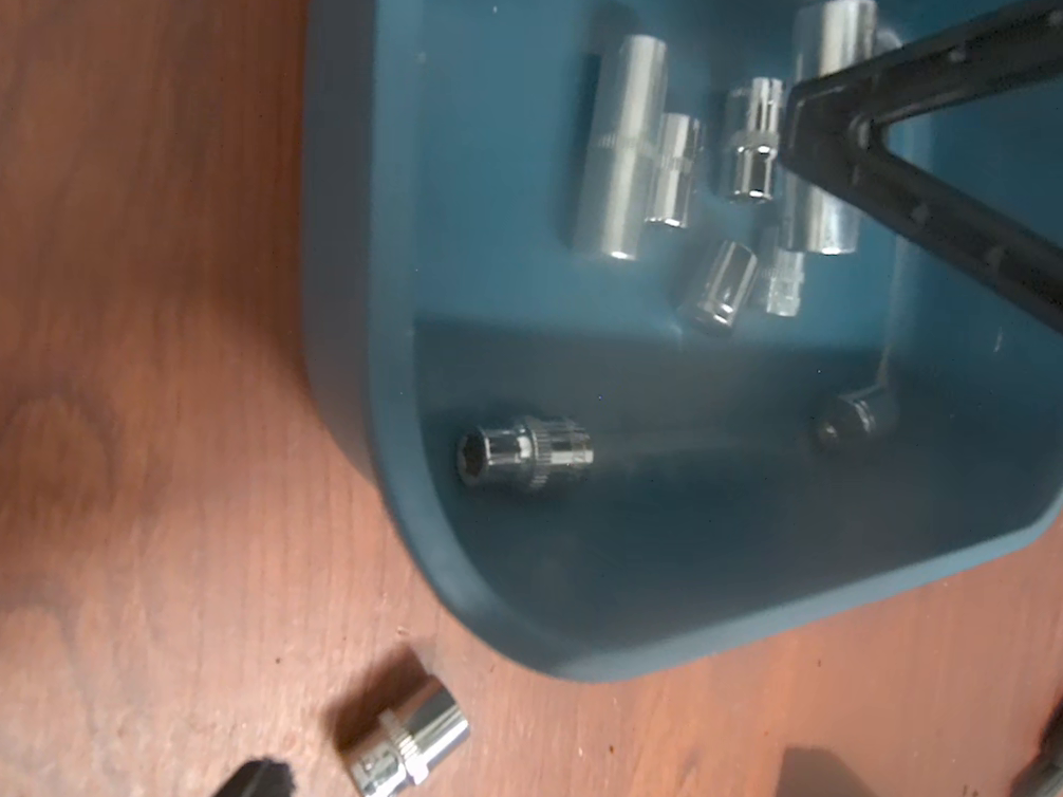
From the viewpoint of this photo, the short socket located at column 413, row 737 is 15.2 centimetres away.
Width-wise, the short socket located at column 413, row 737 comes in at 1.6 centimetres.
